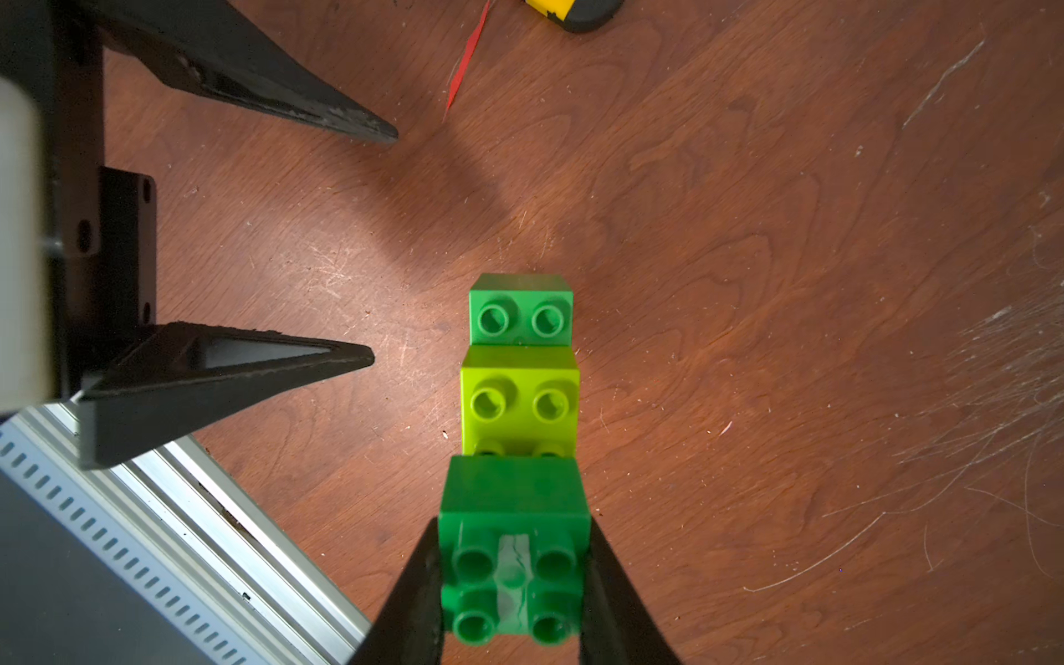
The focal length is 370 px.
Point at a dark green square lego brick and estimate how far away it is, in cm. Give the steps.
Position in the image: (518, 306)
Edges: (470, 308), (573, 310)
Apparent size = sqrt((573 - 470)^2 + (310 - 308)^2) = 103 px
Actual size: about 2.9 cm
Depth = focal length * actual size / apparent size = 370 * 2.9 / 103 = 10.4 cm
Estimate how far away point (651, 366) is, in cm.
25.9
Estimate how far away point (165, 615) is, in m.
0.319
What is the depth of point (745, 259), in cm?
23.9
